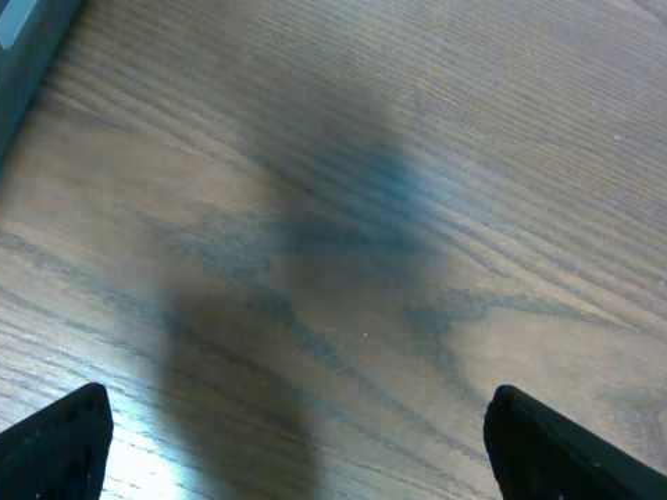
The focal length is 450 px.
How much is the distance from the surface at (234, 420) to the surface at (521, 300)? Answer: Somewhere around 14.1 centimeters.
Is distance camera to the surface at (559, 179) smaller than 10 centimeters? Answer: no
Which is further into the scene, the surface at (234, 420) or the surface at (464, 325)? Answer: The surface at (464, 325) is farther.
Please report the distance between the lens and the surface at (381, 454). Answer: Roughly 18.8 centimeters from the viewpoint.
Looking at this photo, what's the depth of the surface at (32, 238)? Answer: Maybe 17.1 centimeters.
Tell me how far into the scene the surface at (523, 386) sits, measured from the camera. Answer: Maybe 21.0 centimeters.
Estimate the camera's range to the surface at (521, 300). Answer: Somewhere near 21.9 centimeters.
